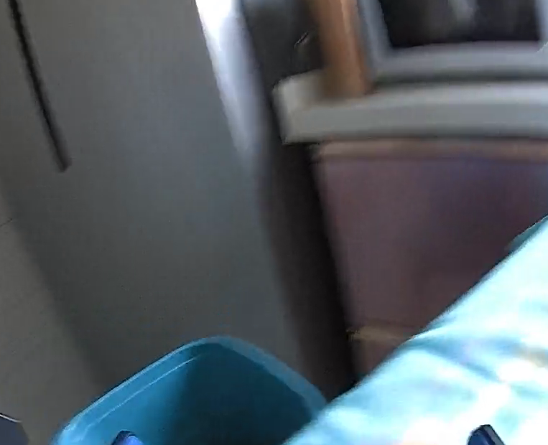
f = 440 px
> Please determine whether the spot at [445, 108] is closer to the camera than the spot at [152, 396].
nope
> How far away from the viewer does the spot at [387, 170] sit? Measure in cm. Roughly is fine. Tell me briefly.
It's about 59 cm away.
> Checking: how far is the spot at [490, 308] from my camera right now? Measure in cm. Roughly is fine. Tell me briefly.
Roughly 25 cm from the viewpoint.
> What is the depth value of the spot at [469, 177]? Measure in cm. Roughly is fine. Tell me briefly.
About 52 cm.
